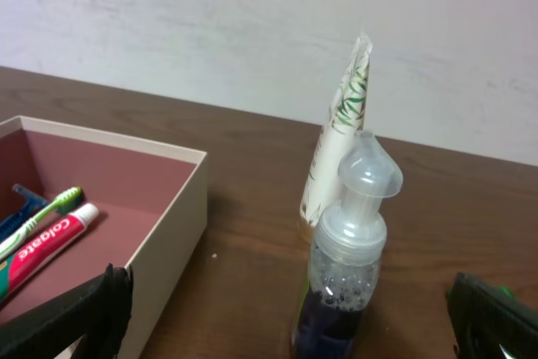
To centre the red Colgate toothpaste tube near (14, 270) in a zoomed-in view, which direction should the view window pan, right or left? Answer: Left.
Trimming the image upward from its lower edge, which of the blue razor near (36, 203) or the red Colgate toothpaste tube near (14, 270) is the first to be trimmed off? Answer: The red Colgate toothpaste tube.
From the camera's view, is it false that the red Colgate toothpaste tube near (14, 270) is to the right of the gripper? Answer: Yes.
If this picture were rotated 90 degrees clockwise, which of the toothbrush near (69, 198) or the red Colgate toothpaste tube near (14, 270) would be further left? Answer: The red Colgate toothpaste tube.
